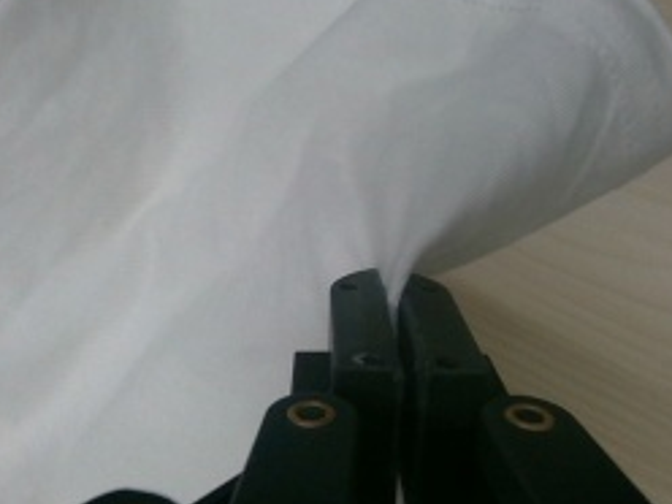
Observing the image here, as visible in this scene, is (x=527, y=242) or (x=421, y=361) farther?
(x=527, y=242)

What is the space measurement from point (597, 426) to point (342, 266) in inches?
8.35

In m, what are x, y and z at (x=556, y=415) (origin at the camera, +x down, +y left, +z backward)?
(0.019, -0.026, -0.068)

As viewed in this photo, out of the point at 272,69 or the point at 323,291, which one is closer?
the point at 323,291

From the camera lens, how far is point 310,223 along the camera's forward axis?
11.9 cm

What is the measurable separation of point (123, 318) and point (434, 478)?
100 mm

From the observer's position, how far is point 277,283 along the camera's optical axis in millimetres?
120

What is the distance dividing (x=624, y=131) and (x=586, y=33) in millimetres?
20

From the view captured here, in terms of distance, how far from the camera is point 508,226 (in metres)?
0.122

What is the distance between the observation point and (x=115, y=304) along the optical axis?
5.88 inches

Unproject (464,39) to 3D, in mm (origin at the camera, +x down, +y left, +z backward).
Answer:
(-40, -24, -112)

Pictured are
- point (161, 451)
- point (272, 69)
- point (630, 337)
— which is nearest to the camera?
point (161, 451)

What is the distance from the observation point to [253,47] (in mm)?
151

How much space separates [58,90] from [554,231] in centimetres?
23.7

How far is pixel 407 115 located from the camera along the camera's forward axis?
111 millimetres

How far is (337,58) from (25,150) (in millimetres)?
82

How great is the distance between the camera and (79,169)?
0.502 feet

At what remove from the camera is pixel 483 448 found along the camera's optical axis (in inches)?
2.60

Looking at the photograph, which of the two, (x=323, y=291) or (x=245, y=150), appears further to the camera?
(x=245, y=150)

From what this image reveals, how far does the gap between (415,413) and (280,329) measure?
0.047 meters

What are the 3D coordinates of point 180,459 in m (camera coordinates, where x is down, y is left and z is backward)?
(0.043, 0.033, -0.121)

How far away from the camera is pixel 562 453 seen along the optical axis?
0.061m

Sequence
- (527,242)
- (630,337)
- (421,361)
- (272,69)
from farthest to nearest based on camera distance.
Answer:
(527,242)
(630,337)
(272,69)
(421,361)
